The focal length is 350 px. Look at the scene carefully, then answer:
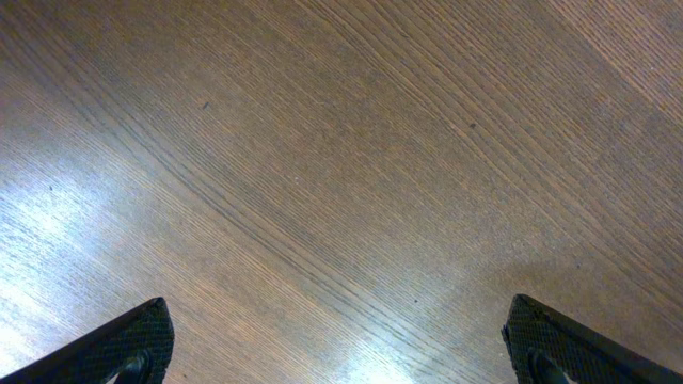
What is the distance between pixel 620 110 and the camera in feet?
0.797

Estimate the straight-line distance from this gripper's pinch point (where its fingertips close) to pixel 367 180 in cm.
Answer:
17.7

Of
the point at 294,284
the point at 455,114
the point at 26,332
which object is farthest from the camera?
the point at 26,332

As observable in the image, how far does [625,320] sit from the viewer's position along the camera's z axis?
0.279 m

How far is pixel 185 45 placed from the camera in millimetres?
251

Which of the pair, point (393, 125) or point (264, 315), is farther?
point (264, 315)

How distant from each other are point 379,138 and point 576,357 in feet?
0.669

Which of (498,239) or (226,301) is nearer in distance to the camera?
(498,239)

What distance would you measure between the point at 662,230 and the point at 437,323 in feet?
0.607

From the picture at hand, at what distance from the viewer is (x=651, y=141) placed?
246mm

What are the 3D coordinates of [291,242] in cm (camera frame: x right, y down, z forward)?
(-4.1, 4.0, 28.1)

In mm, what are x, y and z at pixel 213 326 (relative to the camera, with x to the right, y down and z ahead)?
(-113, 118, 303)

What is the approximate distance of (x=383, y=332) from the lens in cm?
29.4

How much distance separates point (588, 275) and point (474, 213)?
0.106m

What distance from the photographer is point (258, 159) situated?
0.874 feet

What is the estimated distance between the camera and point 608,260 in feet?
0.880

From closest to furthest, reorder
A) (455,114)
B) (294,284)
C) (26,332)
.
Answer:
1. (455,114)
2. (294,284)
3. (26,332)

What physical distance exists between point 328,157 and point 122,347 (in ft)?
0.661

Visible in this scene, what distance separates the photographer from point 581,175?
0.255 m

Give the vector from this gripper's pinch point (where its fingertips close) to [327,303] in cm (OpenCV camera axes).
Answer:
(-1.2, 5.9, 19.6)

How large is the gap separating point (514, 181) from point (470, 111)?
6.3cm

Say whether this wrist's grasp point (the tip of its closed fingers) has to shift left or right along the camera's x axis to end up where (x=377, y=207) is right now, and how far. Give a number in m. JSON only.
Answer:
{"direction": "right", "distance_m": 0.028}

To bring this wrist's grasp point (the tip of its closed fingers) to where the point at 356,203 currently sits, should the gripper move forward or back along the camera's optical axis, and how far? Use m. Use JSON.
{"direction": "forward", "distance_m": 0.175}

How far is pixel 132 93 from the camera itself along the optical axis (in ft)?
0.856

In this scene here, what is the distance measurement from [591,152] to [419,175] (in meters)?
0.125

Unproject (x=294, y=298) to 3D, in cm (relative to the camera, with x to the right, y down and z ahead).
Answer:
(-4.1, 8.9, 29.2)

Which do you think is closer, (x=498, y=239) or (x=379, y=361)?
(x=498, y=239)
